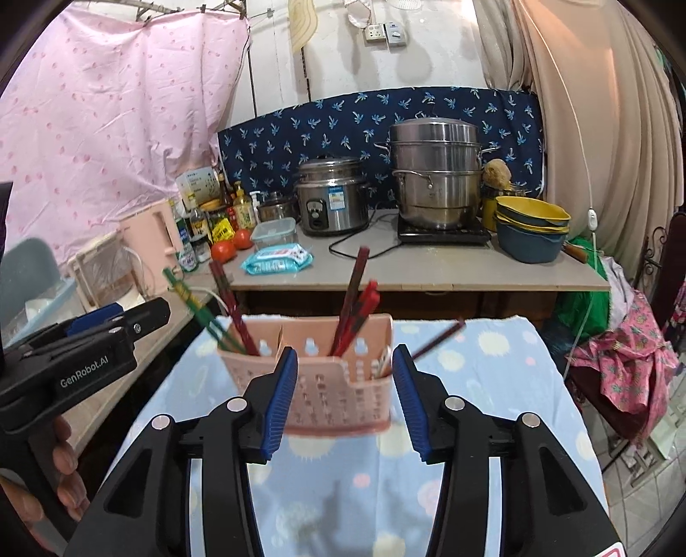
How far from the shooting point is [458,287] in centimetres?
55.4

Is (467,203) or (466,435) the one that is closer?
(466,435)

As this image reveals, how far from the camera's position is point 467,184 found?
653 mm

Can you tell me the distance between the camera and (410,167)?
2.206ft

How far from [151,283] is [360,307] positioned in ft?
2.20

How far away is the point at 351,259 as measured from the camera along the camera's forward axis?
718mm

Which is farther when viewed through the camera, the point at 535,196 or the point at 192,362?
the point at 535,196

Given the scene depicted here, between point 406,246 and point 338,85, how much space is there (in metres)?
0.82

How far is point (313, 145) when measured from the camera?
3.286ft

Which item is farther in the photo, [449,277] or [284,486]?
[449,277]

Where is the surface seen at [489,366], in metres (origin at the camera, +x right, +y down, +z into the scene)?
(0.231, 0.125, 0.366)

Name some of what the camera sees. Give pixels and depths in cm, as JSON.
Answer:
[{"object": "pink utensil holder", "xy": [338, 381], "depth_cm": 25.0}]

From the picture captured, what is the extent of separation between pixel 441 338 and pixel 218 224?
99.1 cm

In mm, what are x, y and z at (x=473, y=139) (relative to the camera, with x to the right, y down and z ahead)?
(360, -414, 593)

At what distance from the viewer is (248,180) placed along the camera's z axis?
115.8 cm

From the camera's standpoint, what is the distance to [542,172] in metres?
0.73

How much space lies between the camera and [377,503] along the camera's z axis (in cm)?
21.4

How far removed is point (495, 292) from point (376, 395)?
0.57m
